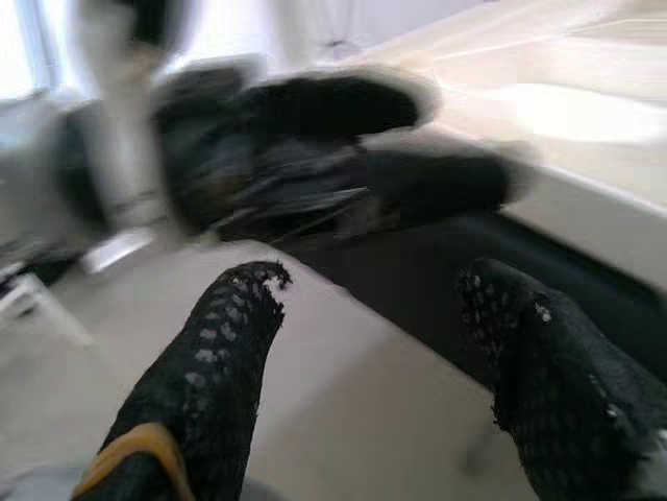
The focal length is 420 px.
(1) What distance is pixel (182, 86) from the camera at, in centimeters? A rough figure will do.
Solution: 12
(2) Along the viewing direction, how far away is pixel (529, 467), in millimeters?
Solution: 72
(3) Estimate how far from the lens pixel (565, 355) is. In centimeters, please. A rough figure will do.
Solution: 6
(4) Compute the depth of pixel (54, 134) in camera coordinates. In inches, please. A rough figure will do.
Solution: 5
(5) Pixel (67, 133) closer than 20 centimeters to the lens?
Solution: Yes
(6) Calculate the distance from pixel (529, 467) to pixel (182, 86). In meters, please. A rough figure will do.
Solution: 0.13
